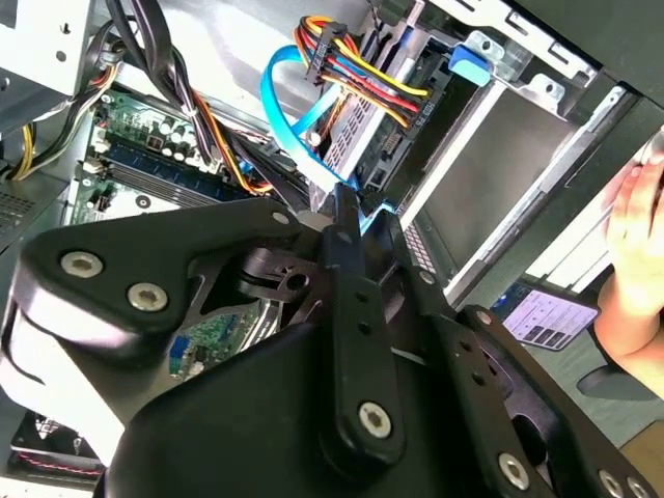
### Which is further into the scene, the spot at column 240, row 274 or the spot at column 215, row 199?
spot at column 215, row 199

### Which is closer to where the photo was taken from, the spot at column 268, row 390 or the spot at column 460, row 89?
spot at column 268, row 390

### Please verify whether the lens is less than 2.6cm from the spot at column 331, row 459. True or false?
false

